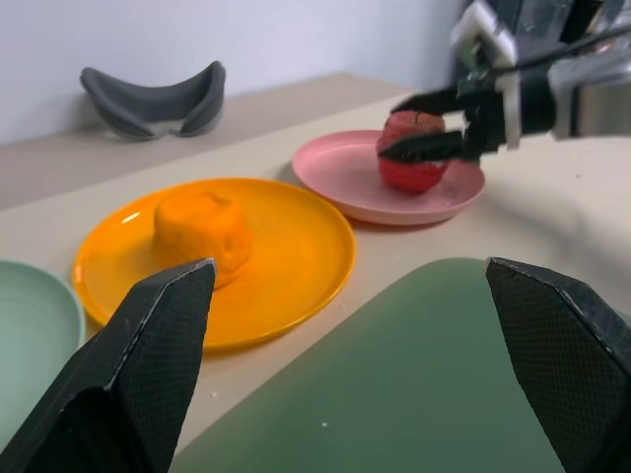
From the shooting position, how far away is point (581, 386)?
0.219 feet

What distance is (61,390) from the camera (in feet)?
0.184

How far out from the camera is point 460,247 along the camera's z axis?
0.323m

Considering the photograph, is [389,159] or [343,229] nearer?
[343,229]

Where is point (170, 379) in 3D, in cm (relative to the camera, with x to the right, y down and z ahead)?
(-2.7, 2.6, 7.2)

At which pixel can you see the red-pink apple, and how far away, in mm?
(409,173), 369 mm

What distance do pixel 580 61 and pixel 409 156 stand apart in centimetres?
13.9

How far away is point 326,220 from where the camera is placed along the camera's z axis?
1.075ft

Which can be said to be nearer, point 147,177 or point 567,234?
point 567,234

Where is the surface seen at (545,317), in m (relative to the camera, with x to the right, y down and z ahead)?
(0.045, 0.016, 0.076)

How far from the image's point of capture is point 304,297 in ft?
0.858

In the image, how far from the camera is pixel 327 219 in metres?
0.328

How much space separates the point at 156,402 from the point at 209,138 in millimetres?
497

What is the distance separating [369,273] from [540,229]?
0.178 meters

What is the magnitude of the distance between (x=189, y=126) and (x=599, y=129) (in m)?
0.449

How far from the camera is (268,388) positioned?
20.8 centimetres

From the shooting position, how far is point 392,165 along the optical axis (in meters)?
0.370

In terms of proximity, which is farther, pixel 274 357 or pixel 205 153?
pixel 205 153
